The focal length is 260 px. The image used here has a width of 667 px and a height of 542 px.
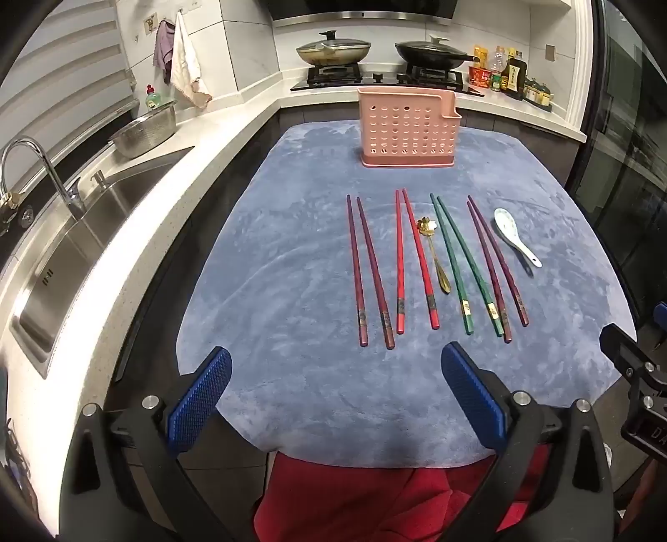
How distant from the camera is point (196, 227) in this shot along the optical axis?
0.400 meters

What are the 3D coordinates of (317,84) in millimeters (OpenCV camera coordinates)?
(-63, -704, 782)

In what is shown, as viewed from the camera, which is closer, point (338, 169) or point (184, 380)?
point (184, 380)

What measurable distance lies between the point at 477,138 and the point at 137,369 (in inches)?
33.24

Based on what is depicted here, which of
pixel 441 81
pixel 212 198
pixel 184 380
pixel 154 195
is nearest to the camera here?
pixel 184 380

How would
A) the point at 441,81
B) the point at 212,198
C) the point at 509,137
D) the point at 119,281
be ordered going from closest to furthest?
1. the point at 119,281
2. the point at 212,198
3. the point at 509,137
4. the point at 441,81

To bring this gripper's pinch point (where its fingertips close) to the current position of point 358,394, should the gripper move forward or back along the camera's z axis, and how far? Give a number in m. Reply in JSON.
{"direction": "forward", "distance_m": 0.086}

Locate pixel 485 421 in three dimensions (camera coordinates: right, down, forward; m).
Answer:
(0.050, 0.050, 0.063)

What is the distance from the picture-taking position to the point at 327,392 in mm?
220

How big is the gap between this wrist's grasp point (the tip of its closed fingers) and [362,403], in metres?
0.120

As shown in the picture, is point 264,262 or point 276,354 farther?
point 264,262

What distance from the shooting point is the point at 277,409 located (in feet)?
0.702

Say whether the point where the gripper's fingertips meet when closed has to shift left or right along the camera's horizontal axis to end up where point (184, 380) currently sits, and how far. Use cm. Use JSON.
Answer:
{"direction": "left", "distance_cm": 5.4}

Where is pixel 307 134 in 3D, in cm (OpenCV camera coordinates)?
(-6.6, -34.4, 58.0)

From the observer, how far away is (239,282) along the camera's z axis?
31.0 cm

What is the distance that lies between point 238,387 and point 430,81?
3.832 ft

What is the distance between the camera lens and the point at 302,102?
0.733m

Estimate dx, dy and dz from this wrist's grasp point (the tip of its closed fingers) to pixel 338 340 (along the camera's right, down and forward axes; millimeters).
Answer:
(5, 35, 122)

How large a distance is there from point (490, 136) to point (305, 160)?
51.7cm

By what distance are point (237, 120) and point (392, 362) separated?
69.9cm

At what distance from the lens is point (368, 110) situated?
0.362m

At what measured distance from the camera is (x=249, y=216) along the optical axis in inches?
15.44

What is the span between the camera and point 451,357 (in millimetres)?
98

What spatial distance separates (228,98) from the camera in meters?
0.706

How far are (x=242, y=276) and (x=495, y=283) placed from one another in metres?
0.317

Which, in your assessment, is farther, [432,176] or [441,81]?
[441,81]

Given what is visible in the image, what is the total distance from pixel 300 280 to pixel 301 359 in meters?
0.097
